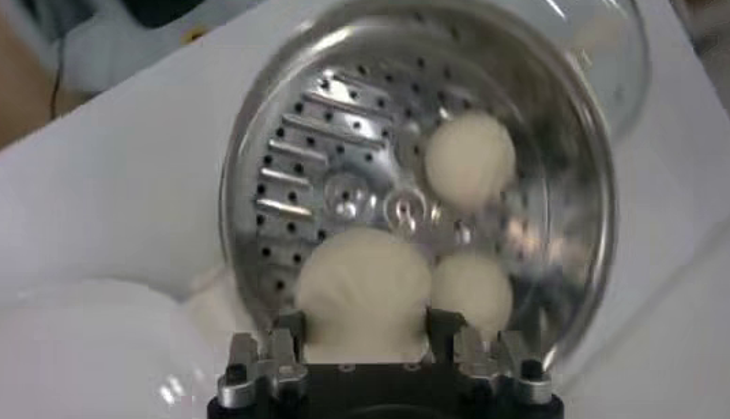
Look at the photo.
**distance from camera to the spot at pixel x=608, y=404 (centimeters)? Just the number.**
57.9

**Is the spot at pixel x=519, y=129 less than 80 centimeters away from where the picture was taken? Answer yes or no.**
yes

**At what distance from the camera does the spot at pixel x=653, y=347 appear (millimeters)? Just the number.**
604

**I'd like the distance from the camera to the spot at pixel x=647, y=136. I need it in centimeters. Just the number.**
64.2

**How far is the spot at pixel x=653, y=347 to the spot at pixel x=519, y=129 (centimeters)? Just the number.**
40.5

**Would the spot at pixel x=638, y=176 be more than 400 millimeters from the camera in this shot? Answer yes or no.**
yes

